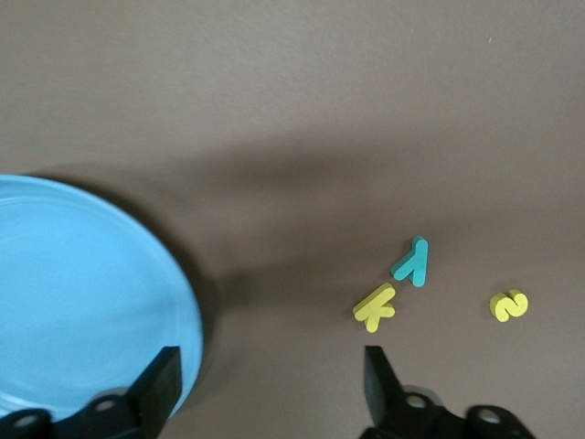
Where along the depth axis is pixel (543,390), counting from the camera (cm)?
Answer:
28.8 centimeters
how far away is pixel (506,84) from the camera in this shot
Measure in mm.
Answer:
216 millimeters
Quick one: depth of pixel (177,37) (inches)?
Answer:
7.7 inches
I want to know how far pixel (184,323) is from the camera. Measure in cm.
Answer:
23.0 centimeters
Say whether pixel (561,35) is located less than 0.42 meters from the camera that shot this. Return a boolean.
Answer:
true
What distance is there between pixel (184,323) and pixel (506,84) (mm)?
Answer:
253 millimeters
